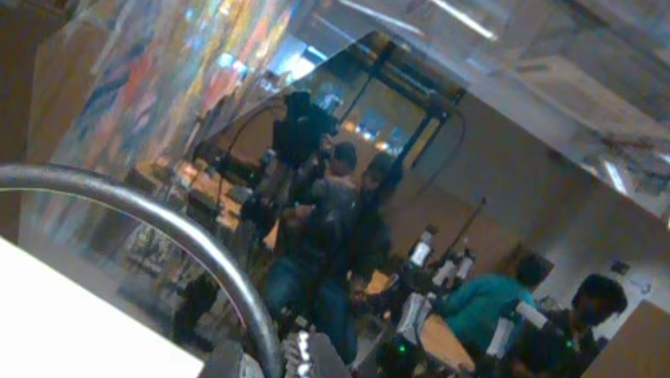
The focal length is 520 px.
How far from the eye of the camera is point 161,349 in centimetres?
63.9

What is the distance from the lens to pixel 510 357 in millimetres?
2716

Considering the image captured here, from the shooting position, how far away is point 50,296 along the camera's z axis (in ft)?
1.97

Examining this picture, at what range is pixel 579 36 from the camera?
9.307 ft

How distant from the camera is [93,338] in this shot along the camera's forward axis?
608mm

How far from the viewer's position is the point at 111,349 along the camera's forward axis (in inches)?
24.14
